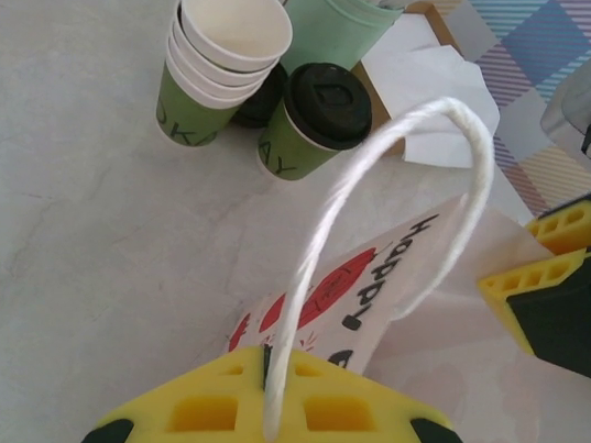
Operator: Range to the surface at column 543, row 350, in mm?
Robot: In camera coordinates, the surface at column 543, row 350 has a depth of 197 mm.
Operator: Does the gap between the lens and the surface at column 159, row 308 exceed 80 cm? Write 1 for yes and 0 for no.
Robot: 0
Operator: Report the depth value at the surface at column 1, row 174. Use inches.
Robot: From the lens, the surface at column 1, row 174 is about 13.4 in away.
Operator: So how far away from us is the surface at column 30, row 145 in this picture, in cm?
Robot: From the viewpoint of this photo, the surface at column 30, row 145 is 35.9 cm away.
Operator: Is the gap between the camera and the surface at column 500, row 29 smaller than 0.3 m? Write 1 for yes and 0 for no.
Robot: 0
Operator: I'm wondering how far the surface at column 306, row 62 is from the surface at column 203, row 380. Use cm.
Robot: The distance separating the surface at column 203, row 380 and the surface at column 306, row 62 is roughly 44.0 cm.
